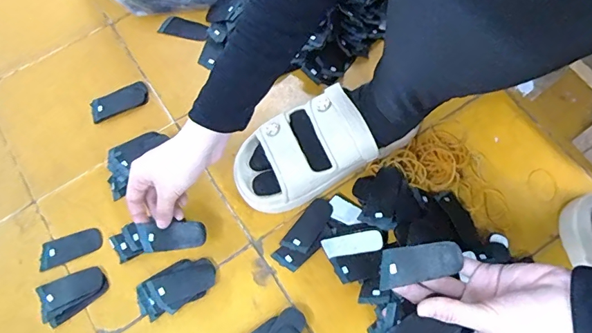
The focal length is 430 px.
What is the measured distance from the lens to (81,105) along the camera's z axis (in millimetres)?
581

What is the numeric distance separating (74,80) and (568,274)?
61.8cm

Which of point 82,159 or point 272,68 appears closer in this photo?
point 272,68

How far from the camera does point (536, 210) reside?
528 millimetres

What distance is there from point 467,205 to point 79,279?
1.545 ft

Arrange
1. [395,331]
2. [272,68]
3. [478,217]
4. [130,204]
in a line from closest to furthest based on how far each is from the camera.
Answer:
[395,331]
[272,68]
[130,204]
[478,217]

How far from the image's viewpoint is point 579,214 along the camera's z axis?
19.48 inches

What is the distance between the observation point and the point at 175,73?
23.80 inches

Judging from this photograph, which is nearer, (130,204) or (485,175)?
(130,204)

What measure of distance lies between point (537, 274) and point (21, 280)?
1.778ft

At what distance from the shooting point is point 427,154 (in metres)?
0.540

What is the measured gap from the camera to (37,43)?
618 millimetres

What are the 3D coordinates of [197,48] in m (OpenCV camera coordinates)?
(-0.142, -0.170, 0.614)

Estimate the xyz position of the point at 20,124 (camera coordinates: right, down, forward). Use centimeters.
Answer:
(-36.9, -5.7, 57.0)

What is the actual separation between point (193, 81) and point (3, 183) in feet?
0.906

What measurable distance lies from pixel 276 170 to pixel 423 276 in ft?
0.642

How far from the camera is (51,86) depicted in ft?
1.943

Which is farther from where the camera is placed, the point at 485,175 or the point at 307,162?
the point at 485,175

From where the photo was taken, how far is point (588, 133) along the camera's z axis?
0.520 m

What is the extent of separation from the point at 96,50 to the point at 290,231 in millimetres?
389

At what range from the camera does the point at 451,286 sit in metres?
0.373

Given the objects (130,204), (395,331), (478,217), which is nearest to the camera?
(395,331)

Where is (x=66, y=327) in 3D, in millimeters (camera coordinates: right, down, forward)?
(-259, 182, 481)
